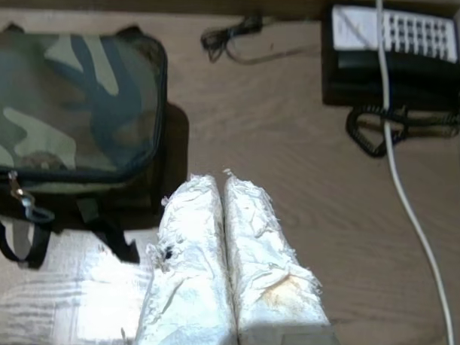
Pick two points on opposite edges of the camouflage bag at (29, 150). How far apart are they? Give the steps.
Actual size ≈ 30.8 cm
Edge pixels: (28, 264), (31, 34)
Apparent size = √((31 - 28)² + (264 - 34)²) = 230 px
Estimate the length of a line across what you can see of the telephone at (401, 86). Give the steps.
Actual size ≈ 20.8 cm
Edge pixels: (400, 141), (403, 12)
Apparent size = √((403 - 400)² + (141 - 12)²) = 129 px
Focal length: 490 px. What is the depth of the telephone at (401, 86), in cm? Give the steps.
Depth = focal length · actual size / apparent size = 490 · 20.8 / 129 = 79.0 cm
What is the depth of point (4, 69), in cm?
58.6
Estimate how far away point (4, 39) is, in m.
0.596
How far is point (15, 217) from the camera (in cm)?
70.2
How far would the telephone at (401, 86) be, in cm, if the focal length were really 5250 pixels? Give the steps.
Depth = focal length · actual size / apparent size = 5250 · 20.8 / 129 = 846.5 cm
